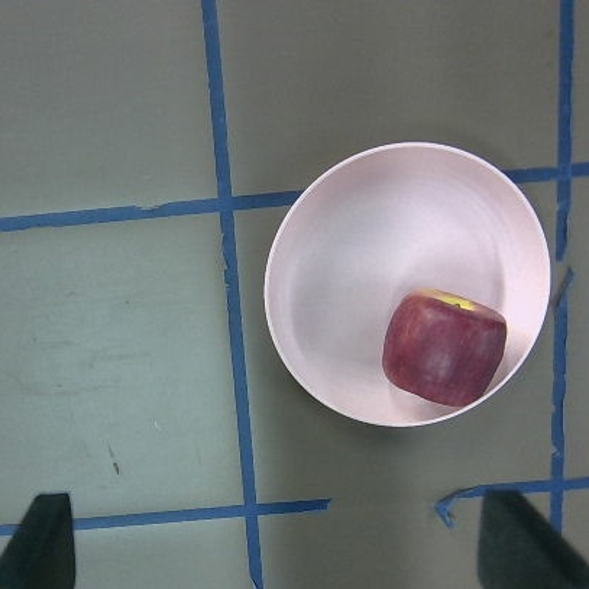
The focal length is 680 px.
* **the bowl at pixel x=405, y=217 forward separation from the fingertips along the tool axis:** 34 centimeters
* **shift to point the fingers at the bowl:** 11 centimeters to the right, then 6 centimeters up
